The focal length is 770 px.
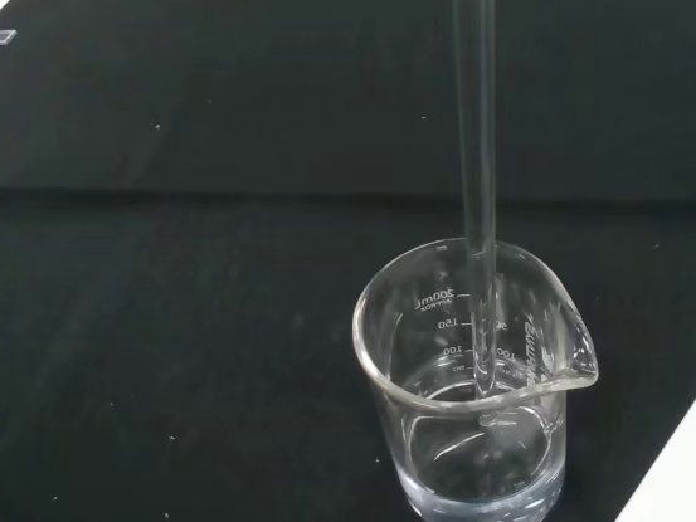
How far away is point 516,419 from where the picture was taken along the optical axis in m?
0.242

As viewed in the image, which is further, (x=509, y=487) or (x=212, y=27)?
(x=212, y=27)

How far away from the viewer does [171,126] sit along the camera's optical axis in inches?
20.04

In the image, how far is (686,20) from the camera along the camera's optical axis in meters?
0.483

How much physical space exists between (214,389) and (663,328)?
0.661ft

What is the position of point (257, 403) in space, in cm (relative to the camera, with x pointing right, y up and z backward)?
(-4.1, -6.4, -34.7)

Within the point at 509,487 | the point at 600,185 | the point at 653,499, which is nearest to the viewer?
the point at 653,499

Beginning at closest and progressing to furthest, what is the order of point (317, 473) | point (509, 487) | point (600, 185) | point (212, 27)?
point (509, 487) → point (317, 473) → point (600, 185) → point (212, 27)

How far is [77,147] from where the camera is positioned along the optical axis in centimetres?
51.0

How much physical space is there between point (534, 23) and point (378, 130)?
14.0cm

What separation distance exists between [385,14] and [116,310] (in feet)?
0.971

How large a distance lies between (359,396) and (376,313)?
0.096 metres

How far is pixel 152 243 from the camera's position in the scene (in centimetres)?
43.3

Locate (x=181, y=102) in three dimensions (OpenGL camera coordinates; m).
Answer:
(-0.113, 0.108, -0.526)

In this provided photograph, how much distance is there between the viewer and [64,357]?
0.387 meters

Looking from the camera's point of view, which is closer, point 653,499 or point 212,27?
point 653,499

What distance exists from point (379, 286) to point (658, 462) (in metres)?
0.098

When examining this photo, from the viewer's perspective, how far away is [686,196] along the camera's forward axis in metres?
0.383

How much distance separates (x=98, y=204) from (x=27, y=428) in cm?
15.3

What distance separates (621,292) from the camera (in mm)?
351

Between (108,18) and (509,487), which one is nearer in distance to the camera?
(509,487)

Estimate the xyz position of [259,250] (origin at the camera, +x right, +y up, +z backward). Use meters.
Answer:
(-0.047, 0.005, -0.413)

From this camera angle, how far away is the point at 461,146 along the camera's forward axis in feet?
1.386
